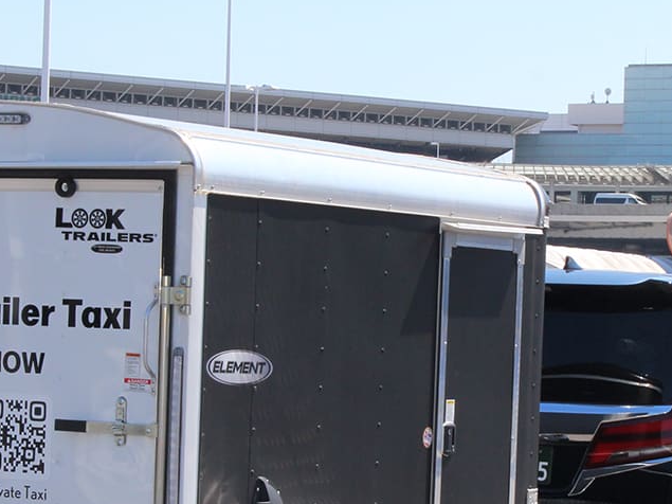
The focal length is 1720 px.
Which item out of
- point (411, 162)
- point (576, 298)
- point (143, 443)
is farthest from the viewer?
point (576, 298)

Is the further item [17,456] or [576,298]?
[576,298]

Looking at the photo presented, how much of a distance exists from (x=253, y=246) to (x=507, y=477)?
2040mm

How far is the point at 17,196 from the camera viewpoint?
6.51m

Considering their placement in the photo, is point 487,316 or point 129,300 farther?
point 487,316

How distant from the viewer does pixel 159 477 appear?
240 inches

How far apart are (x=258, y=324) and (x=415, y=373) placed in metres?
1.04

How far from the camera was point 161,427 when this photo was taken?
610 centimetres

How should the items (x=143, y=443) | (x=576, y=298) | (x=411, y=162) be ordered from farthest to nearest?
(x=576, y=298) → (x=411, y=162) → (x=143, y=443)

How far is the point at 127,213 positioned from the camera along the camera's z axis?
20.6 ft

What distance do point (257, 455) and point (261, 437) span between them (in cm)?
7

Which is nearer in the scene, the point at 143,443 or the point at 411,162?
the point at 143,443

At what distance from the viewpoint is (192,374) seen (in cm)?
613

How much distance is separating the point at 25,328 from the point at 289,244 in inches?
40.7

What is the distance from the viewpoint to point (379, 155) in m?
7.21

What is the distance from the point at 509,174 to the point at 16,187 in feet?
7.83

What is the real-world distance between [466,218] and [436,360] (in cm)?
63

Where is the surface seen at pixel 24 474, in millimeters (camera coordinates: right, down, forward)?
(-1151, 826, 6401)

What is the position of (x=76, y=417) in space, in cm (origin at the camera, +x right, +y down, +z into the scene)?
(-95, 61, 631)

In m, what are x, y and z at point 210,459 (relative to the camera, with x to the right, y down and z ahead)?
(-0.45, 0.75, 6.19)

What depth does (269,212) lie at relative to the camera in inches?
256

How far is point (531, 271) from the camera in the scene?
7.96 m

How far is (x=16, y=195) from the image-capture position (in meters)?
6.51
